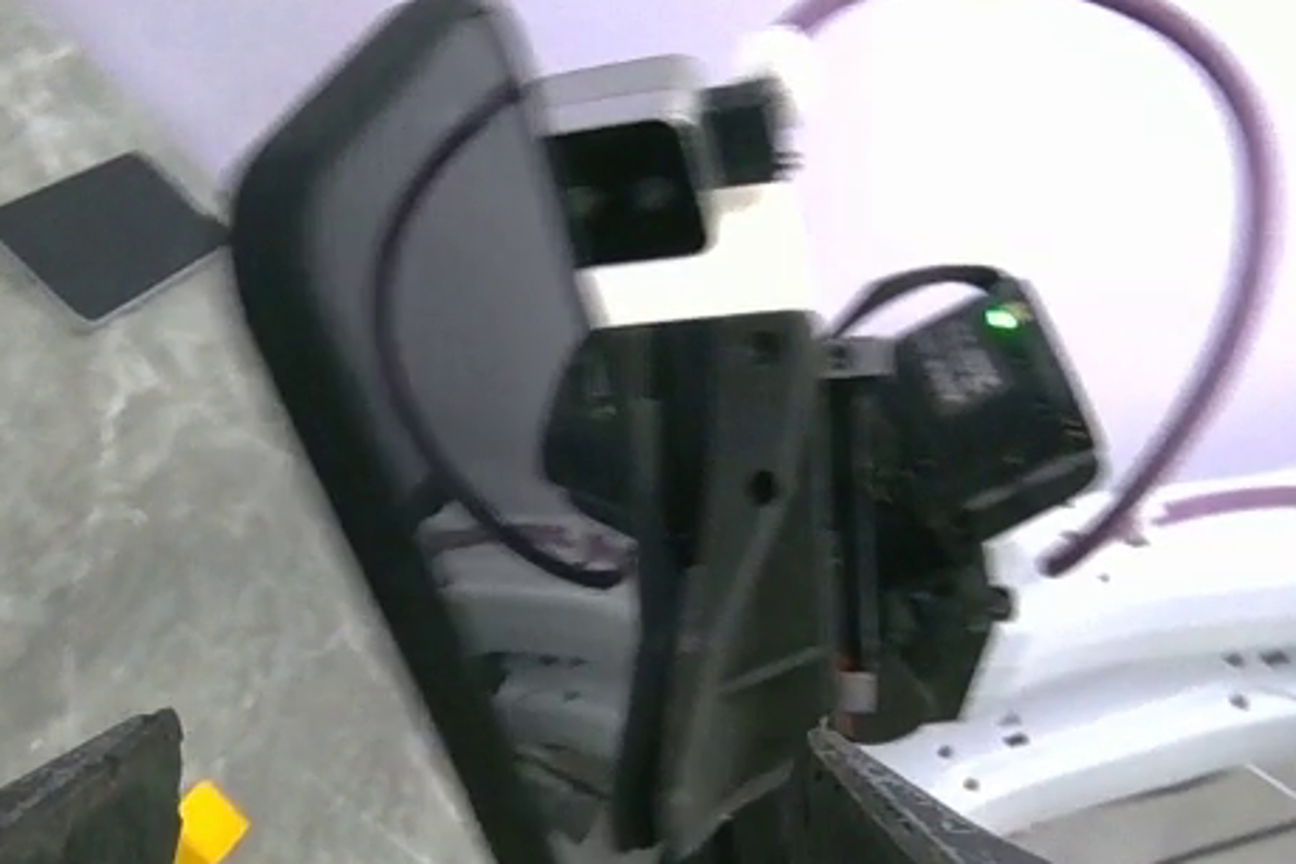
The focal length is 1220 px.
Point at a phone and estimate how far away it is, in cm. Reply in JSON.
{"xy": [105, 235], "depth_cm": 61.2}
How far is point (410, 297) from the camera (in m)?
0.156
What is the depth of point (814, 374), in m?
0.261
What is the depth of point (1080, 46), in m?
0.614
